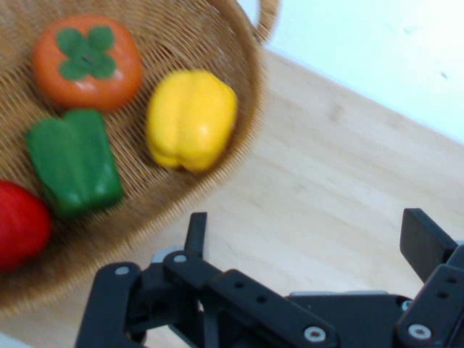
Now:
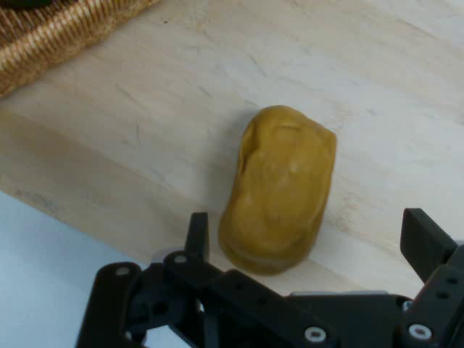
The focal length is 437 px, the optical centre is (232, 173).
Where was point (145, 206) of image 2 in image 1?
out of view
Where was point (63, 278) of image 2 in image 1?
out of view
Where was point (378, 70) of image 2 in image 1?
[314, 254]
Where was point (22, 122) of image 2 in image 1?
[64, 304]
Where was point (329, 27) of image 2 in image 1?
[280, 223]
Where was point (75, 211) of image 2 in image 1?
out of view
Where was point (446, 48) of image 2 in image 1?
[359, 236]
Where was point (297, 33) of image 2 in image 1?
[259, 228]
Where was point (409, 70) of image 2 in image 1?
[335, 253]
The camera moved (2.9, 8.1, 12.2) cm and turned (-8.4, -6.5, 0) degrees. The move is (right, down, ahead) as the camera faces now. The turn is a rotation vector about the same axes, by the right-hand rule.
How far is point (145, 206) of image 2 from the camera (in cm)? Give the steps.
Match in image 1: out of view, so can't triangulate
Depth ≈ 25.3 cm
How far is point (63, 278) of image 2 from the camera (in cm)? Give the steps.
Match in image 1: out of view, so can't triangulate
Depth ≈ 24.3 cm
